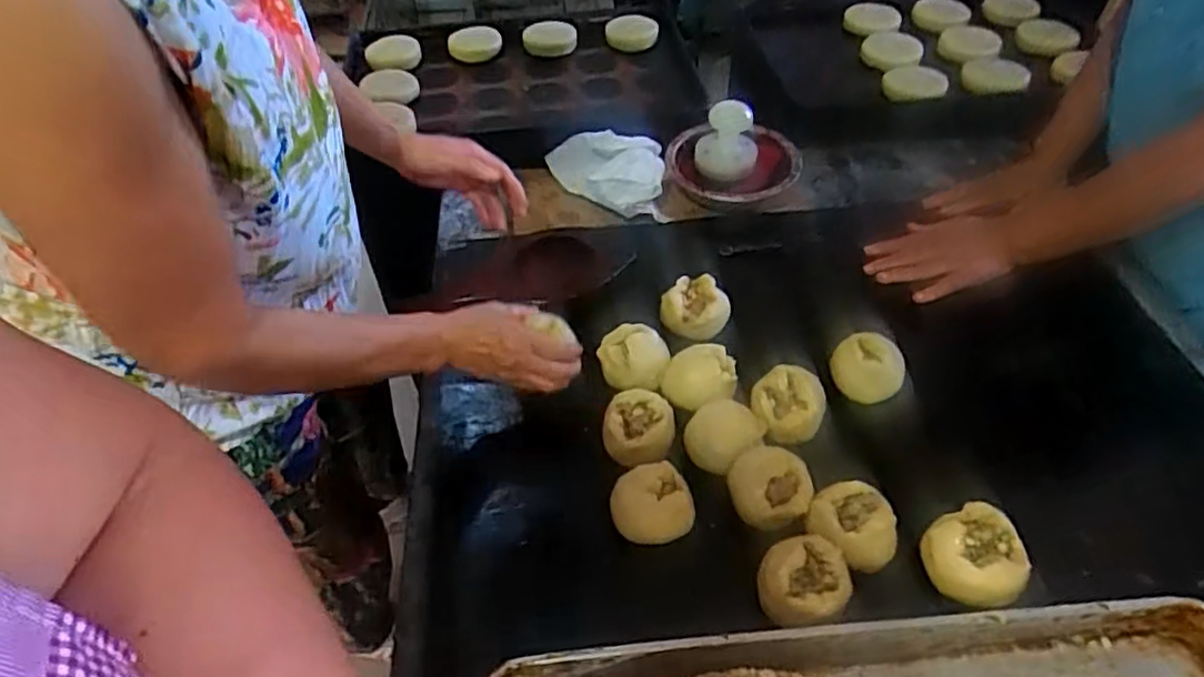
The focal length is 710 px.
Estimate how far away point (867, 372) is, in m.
0.74
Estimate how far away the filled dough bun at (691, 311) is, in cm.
81.9
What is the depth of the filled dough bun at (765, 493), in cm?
66.7
